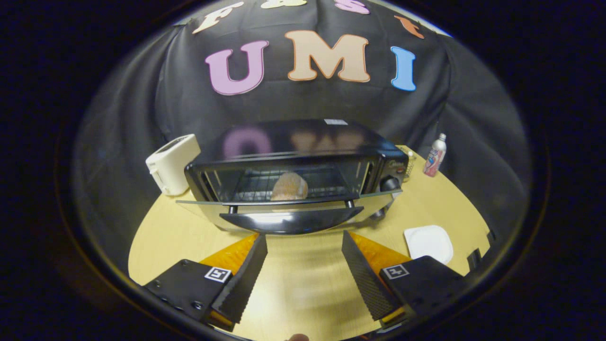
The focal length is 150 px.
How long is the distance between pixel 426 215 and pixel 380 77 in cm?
66.7

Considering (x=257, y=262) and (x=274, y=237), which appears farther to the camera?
(x=274, y=237)

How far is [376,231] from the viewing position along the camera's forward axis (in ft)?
0.960

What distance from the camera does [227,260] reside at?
0.085m

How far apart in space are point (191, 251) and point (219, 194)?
168mm

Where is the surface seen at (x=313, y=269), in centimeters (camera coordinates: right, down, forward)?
(1.1, 18.2, 22.0)

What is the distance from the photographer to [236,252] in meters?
0.099

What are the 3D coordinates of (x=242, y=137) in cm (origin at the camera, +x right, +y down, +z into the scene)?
(-11.3, -8.0, 25.1)

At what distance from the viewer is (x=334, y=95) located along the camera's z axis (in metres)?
0.566

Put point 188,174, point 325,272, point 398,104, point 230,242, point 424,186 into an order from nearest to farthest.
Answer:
1. point 188,174
2. point 325,272
3. point 230,242
4. point 424,186
5. point 398,104

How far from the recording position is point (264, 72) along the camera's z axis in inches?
18.54

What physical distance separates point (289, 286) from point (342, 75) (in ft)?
2.542

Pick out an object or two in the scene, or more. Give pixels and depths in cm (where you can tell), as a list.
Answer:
- table (303, 283): 19.5 cm
- black handle (291, 220)
- small bottle (435, 156): 44.4 cm
- white toaster (173, 163)
- black toaster oven (303, 142): 21.8 cm
- white square plate (429, 242): 23.8 cm

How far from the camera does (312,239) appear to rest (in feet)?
0.909

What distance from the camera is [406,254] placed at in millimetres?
234

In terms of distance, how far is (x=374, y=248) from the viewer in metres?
0.103

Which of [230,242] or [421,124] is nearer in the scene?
[230,242]

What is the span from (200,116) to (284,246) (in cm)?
74.6
